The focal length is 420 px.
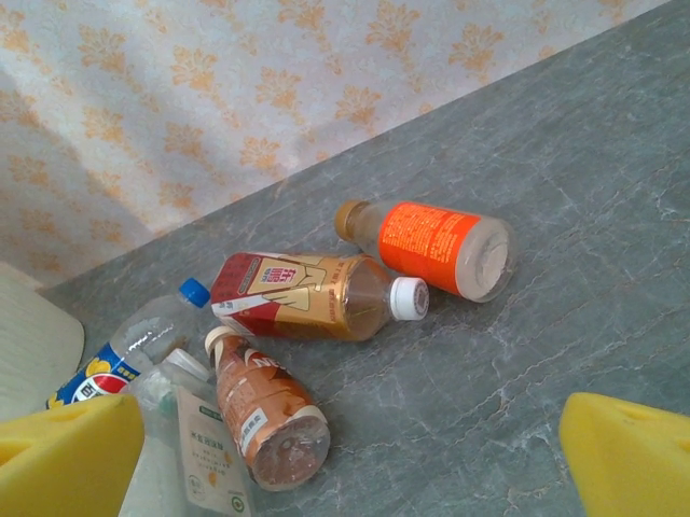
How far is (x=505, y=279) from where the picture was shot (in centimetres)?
30.1

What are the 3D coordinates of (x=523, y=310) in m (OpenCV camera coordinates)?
(0.120, 0.038, 0.289)

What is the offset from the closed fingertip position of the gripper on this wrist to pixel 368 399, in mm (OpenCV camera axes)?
(13, 69, 211)

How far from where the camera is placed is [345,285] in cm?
29.5

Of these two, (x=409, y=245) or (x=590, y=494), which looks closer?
(x=590, y=494)

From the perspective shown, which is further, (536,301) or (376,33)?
(376,33)

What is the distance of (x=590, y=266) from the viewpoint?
0.286 m

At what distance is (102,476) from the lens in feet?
0.264

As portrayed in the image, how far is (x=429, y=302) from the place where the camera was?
1.081 feet

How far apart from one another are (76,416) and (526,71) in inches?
19.62

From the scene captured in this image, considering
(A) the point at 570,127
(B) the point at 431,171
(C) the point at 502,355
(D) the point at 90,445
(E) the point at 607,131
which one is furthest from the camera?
(B) the point at 431,171

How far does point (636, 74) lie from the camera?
373mm

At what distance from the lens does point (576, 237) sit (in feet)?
0.996

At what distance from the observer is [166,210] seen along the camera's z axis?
60.8cm

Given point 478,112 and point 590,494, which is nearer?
point 590,494

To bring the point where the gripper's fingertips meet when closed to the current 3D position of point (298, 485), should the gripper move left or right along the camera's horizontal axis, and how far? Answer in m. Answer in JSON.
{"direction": "left", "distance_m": 0.034}

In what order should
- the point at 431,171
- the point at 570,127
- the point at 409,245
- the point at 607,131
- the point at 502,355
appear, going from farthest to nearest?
the point at 431,171
the point at 570,127
the point at 607,131
the point at 409,245
the point at 502,355

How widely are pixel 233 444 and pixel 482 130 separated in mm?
365

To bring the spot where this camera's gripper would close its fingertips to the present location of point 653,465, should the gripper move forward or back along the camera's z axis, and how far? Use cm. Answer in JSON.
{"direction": "back", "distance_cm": 2.7}

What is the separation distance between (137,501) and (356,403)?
0.482ft

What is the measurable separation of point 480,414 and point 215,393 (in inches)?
8.66

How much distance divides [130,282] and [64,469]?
1.851 feet

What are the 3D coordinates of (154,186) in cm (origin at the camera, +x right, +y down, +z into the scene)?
(-26.8, -9.4, 57.7)

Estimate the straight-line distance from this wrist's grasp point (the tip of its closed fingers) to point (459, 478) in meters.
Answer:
0.191

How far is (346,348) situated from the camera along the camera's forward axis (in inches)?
13.38

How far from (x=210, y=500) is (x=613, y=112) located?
427 mm

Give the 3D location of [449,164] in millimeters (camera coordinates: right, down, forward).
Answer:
(99, -90, 417)
